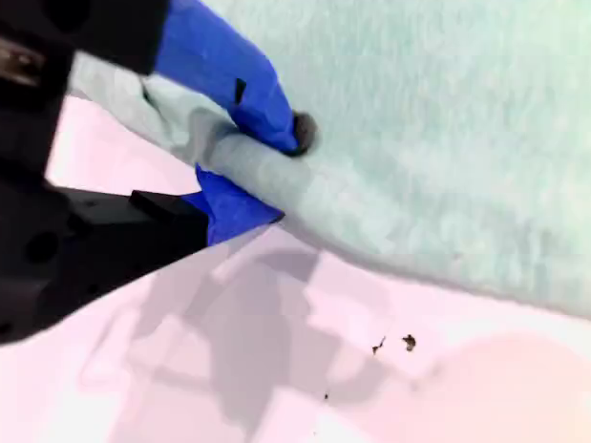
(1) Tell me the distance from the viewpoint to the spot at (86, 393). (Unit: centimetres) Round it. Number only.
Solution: 16
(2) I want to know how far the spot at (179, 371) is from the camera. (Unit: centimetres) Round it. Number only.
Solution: 14
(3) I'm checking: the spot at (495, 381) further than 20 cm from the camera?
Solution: nope
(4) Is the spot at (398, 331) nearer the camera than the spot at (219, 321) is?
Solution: yep
